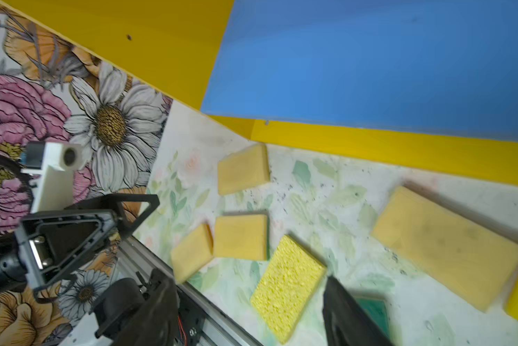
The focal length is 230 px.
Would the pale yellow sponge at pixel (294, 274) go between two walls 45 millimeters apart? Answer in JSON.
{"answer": false}
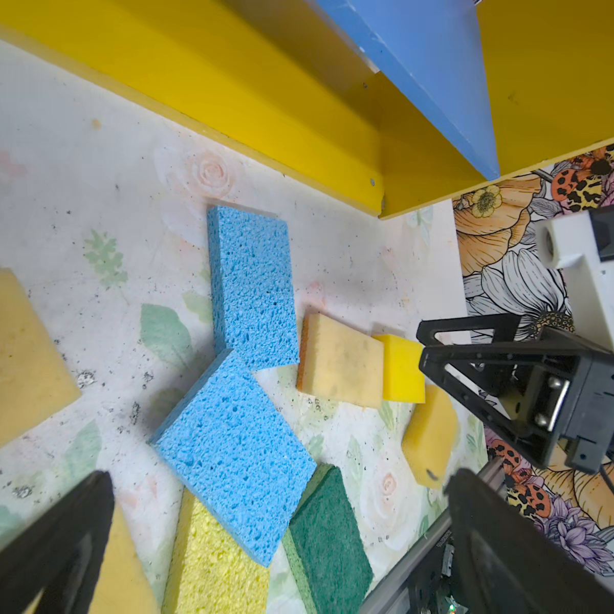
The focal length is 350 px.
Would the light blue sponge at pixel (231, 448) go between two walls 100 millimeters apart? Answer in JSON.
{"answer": true}
